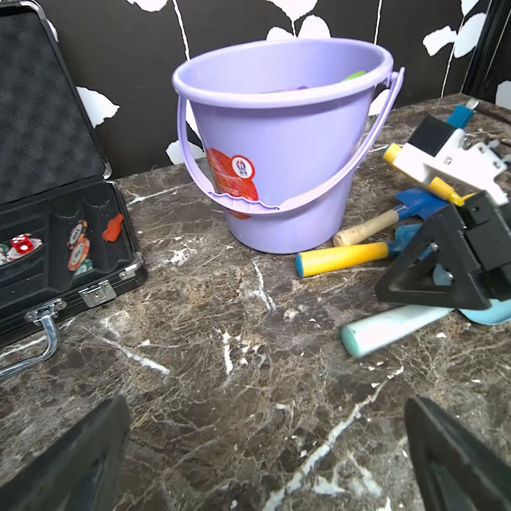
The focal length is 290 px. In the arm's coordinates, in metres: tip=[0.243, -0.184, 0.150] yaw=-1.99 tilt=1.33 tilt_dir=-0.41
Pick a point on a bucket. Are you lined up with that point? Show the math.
Bucket: pixel (279, 109)
Going straight down, the gripper lands at: (277, 504)
Offset right in the picture ≈ 0.013 m
Offset up in the picture ≈ 0.187 m
Picture right, in the arm's axes = (cos(yaw), sin(yaw)) = (cos(-1.99), sin(-1.99)) = (-0.407, -0.913)
Picture up, in the arm's axes = (-sin(yaw), cos(yaw)) = (0.913, -0.407)
Move = offset right × picture right + offset up × picture up = 0.013 × (-0.407, -0.913) + 0.187 × (0.913, -0.407) = (0.165, -0.088) m
Goal = tip + move = (0.243, -0.184) + (0.165, -0.088) = (0.408, -0.272) m
Distance to move = √(0.165² + (-0.088)²) = 0.187 m
Lined up (within 0.02 m)? 0.187 ≥ 0.02, so no
